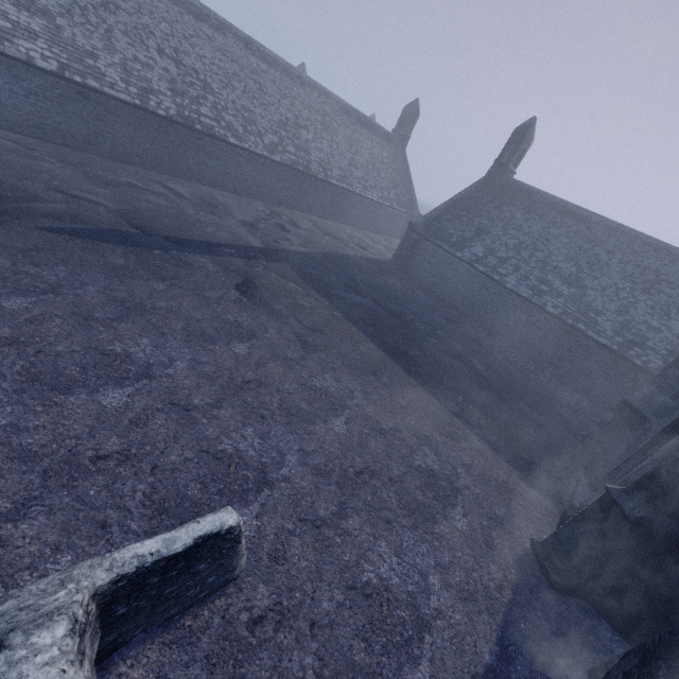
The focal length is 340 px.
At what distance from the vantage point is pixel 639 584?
21.5ft

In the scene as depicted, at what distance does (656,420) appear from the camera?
1115cm

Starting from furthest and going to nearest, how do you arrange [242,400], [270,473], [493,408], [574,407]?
[574,407]
[493,408]
[242,400]
[270,473]

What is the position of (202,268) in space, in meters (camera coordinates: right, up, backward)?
(-4.85, 2.49, -11.99)

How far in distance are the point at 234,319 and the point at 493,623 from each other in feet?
29.8

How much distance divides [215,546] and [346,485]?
3.58 metres

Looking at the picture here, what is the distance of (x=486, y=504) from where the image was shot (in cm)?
821

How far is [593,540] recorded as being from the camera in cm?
641

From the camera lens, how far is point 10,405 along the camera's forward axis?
5359 mm

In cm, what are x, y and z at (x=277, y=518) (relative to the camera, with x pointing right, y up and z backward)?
(-104, -301, -571)

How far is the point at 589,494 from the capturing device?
1021cm

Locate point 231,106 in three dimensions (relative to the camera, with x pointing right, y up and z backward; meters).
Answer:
(-6.93, 14.98, -21.84)

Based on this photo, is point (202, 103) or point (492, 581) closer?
point (492, 581)

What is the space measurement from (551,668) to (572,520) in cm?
251

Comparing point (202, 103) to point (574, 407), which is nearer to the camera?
point (574, 407)

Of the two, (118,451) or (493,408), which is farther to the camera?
(493,408)

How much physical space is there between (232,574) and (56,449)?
3.26 meters

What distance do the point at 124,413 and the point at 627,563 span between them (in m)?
9.96

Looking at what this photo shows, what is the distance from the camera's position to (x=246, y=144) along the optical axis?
72.6 ft

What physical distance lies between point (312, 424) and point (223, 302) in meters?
5.19

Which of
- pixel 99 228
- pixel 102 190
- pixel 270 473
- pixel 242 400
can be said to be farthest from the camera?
pixel 102 190

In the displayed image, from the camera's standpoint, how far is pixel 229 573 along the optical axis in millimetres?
4453

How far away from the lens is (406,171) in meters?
38.7
